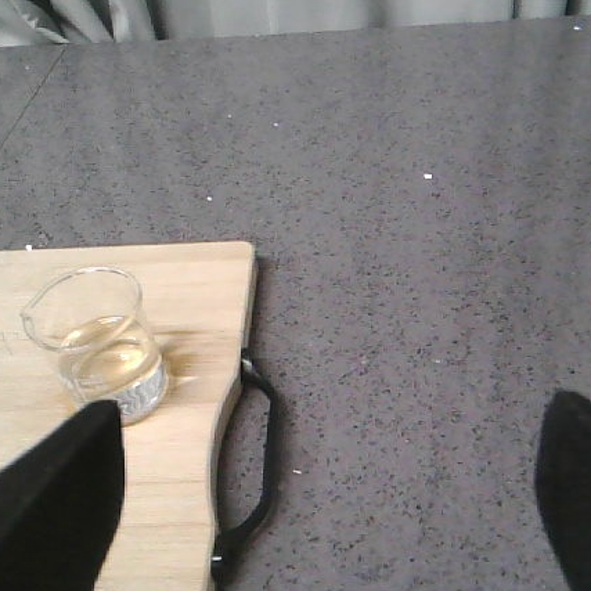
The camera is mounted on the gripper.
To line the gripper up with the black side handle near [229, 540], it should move 1.7 inches to the left and 5.3 inches down.
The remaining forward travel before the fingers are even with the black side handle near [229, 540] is 4.8 inches.
